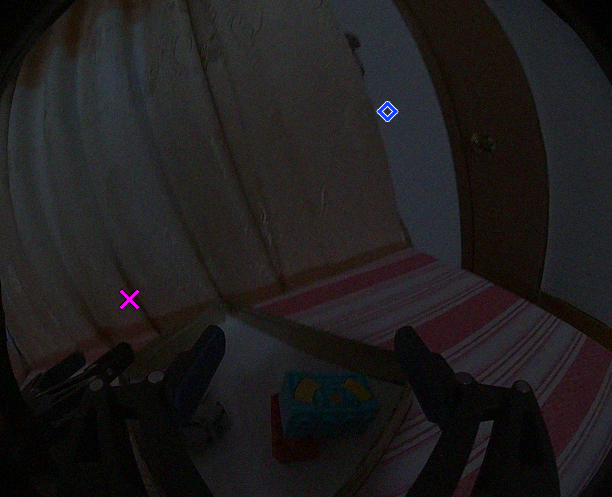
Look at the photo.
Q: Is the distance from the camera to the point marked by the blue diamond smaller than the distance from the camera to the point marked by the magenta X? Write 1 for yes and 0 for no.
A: 0
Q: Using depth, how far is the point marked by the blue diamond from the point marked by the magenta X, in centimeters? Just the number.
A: 65.0
